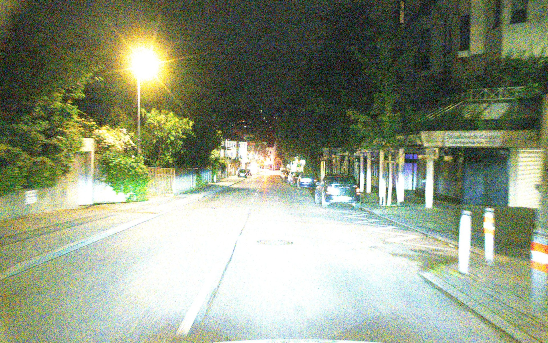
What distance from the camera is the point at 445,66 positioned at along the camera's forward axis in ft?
94.2

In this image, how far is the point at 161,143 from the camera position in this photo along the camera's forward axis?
25720 mm

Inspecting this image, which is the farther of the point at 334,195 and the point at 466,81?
the point at 466,81

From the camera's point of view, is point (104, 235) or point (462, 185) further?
point (462, 185)

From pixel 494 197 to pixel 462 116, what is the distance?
3.92 metres

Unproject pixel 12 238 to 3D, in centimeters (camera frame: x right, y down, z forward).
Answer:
(-558, 139, 965)

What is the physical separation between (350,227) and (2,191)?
31.0 feet

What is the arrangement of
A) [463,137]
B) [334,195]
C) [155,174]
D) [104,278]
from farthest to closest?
1. [155,174]
2. [334,195]
3. [463,137]
4. [104,278]

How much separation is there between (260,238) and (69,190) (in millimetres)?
9472

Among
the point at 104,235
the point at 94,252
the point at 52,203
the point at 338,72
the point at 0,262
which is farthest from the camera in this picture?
the point at 338,72

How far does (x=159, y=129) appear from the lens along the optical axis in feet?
97.0

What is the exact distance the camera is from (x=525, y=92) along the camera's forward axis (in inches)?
741

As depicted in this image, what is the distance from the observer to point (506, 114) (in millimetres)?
18952

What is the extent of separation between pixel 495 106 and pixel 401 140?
4.28 m

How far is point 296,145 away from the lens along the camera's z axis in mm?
60653

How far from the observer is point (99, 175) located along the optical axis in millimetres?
21226

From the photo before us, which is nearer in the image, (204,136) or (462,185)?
(462,185)

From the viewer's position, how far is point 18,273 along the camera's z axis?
6906 millimetres

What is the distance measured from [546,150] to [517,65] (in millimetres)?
9973

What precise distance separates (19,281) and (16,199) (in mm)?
7619

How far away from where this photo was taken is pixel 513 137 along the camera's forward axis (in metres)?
17.0

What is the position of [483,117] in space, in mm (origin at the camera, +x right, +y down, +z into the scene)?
(7835, -1853, 17587)

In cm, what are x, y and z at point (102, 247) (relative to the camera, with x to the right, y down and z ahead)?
(-360, 153, 942)
